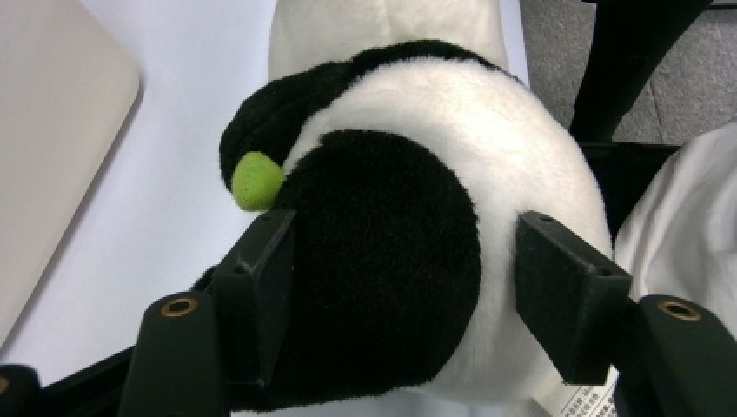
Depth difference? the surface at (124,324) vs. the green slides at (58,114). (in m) No green slides visible
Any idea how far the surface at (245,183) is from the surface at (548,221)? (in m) Approx. 0.089 m
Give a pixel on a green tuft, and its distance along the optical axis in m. (258,181), 0.121 m
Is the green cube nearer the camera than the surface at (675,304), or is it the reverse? Not found
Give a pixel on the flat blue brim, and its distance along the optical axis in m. No flat blue brim in this image
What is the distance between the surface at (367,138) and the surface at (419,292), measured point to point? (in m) Approx. 0.052 m
